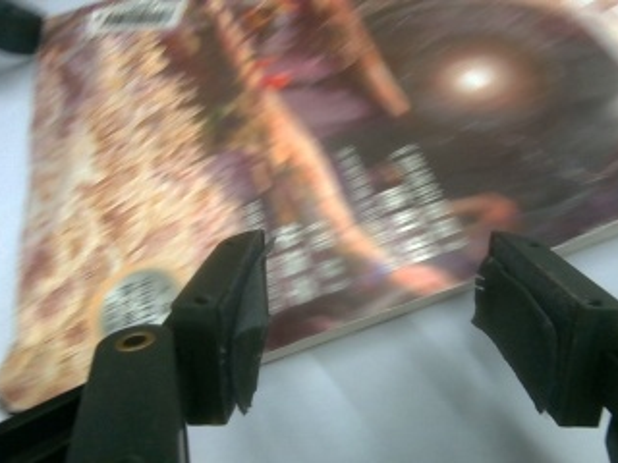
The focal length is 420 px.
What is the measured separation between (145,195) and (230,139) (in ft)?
0.112

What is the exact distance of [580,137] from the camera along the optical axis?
0.126 metres

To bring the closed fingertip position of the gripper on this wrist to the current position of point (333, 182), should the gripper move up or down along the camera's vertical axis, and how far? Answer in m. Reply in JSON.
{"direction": "up", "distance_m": 0.022}

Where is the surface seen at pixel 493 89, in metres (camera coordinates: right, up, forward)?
(0.064, 0.049, 0.140)

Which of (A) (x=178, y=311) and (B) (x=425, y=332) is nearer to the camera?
(A) (x=178, y=311)

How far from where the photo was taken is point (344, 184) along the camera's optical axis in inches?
5.23

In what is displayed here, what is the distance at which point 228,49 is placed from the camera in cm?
17.2

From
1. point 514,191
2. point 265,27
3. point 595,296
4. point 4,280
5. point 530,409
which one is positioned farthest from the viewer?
point 265,27

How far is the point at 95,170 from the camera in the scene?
0.153m

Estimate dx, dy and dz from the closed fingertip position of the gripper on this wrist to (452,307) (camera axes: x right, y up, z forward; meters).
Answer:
(0.024, -0.015, 0.005)

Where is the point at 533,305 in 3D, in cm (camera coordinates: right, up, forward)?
(3.9, -1.3, 7.1)

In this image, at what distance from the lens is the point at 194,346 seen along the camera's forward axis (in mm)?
67

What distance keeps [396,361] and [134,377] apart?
0.242 ft

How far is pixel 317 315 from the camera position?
4.50 inches

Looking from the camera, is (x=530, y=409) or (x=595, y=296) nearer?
(x=595, y=296)

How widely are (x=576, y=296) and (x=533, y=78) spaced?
0.347 feet

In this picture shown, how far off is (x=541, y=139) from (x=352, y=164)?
0.198 feet

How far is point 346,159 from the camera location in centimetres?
13.7

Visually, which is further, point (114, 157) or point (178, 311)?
point (114, 157)

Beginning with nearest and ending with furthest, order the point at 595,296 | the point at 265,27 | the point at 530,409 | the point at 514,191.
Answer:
the point at 595,296 → the point at 530,409 → the point at 514,191 → the point at 265,27

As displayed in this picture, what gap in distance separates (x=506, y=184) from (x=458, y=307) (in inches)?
1.59

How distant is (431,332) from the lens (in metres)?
0.114

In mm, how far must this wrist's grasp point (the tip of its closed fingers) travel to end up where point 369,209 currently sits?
21

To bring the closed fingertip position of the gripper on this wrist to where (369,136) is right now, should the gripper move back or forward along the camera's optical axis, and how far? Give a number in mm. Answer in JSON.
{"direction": "forward", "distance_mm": 28}

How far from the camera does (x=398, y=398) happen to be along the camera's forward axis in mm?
108

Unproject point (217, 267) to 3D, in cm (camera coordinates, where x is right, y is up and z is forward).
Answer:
(-1.7, -0.7, 7.9)

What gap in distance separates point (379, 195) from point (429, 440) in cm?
6.9
